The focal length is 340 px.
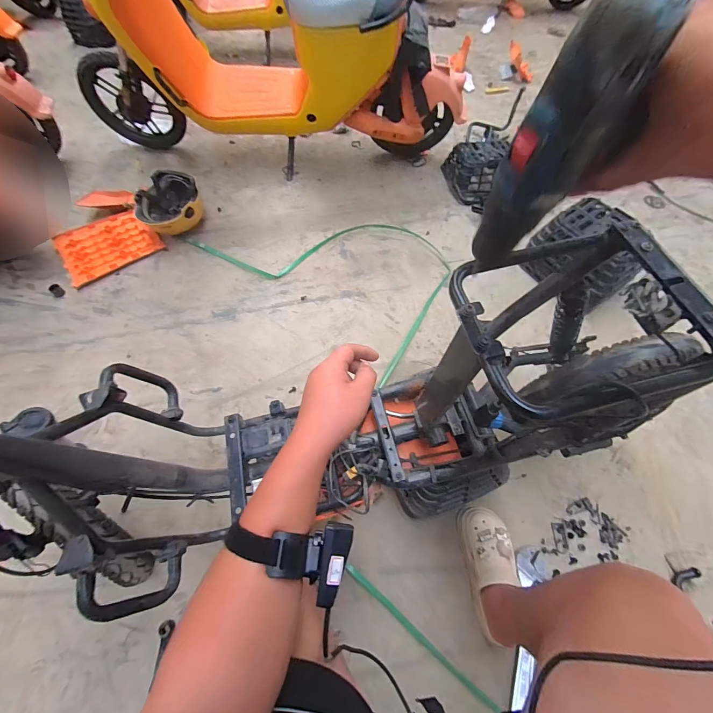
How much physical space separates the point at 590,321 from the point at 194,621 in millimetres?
1302

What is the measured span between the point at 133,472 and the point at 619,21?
644mm

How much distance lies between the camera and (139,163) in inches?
59.72

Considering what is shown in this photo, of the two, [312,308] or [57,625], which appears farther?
[312,308]

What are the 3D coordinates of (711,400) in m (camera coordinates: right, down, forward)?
(1.048, 0.131, 1.009)

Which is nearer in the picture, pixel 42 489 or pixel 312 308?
pixel 42 489

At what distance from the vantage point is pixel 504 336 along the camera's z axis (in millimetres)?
1138

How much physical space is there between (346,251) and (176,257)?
625mm

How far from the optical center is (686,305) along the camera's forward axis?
38.0 cm

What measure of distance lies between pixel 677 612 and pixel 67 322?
1.595 m

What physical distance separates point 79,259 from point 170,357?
53.3cm

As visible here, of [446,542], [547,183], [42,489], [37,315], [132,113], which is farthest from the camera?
[132,113]

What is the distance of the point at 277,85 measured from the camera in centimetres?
138.5

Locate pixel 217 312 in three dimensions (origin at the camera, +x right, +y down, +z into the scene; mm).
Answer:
(-470, -148, 1154)

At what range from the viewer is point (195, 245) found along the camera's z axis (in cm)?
129.4

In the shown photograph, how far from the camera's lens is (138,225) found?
1332 millimetres

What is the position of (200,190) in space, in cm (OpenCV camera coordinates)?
(-67.3, -71.7, 147.2)

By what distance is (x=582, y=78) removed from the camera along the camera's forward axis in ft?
0.604

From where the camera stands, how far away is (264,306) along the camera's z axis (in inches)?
46.39

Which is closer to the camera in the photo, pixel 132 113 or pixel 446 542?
pixel 446 542

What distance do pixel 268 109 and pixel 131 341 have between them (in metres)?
1.099

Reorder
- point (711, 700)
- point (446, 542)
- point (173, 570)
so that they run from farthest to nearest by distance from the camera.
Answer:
point (446, 542)
point (173, 570)
point (711, 700)

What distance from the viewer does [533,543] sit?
84.2 cm
